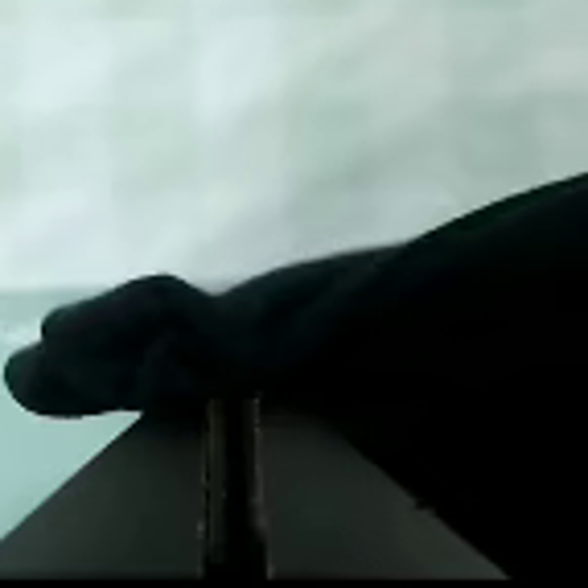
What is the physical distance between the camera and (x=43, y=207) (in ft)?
1.408

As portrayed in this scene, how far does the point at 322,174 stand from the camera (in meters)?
0.444

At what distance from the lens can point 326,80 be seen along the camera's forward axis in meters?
0.450

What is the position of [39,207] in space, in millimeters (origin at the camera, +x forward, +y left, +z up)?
(429, 112, 38)

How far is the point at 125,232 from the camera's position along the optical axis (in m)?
0.431

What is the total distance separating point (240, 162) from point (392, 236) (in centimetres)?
7.6

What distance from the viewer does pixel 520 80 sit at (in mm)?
459

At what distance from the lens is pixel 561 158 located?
0.456m

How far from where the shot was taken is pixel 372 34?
0.455m

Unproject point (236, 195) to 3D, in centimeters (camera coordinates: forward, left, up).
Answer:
(43.8, 2.6, 4.4)

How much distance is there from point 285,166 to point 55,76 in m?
0.112

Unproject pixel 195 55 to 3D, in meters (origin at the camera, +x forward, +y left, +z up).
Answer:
(0.445, 0.045, 0.109)

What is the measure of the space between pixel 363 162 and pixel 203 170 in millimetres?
72

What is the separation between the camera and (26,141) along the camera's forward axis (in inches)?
17.01

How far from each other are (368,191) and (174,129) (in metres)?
0.091

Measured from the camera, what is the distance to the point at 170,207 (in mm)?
435

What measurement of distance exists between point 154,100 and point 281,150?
62mm

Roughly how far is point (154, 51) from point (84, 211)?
81mm
